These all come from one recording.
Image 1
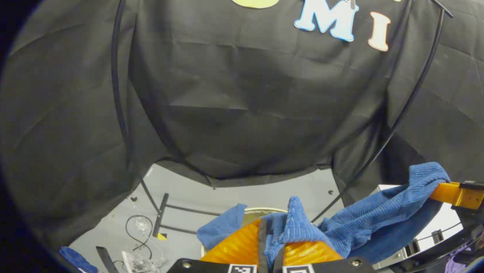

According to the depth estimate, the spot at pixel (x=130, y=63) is 85.2 cm from the camera.
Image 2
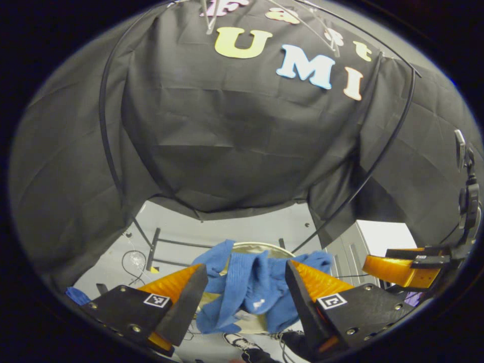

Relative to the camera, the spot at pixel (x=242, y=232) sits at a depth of 122.7 cm.
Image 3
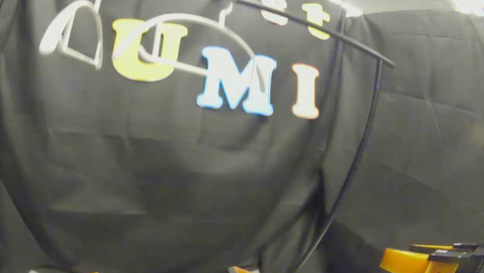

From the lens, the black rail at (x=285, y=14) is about 43.3 cm away.
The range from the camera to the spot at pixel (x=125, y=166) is 92.4 cm.
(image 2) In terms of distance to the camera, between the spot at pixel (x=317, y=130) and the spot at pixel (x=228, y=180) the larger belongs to the spot at pixel (x=228, y=180).
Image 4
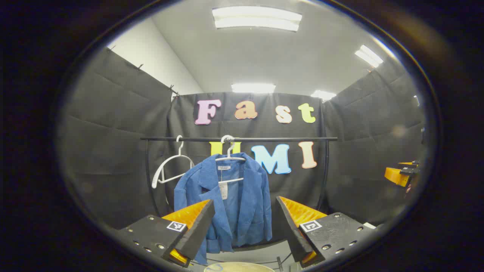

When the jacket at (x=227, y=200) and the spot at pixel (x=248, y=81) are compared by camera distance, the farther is the spot at pixel (x=248, y=81).
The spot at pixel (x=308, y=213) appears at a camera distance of 8.3 cm.
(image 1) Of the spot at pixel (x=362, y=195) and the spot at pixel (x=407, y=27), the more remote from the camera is the spot at pixel (x=362, y=195).
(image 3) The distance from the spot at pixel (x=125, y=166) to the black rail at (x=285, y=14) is 86.5 cm.
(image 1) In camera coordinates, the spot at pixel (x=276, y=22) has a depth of 74.9 cm.
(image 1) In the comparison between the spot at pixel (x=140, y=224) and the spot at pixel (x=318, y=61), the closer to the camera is the spot at pixel (x=318, y=61).
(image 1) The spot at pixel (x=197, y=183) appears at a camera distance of 136.7 cm.
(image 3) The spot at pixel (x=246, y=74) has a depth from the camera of 108.4 cm.
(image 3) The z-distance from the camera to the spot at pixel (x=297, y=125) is 122.3 cm.
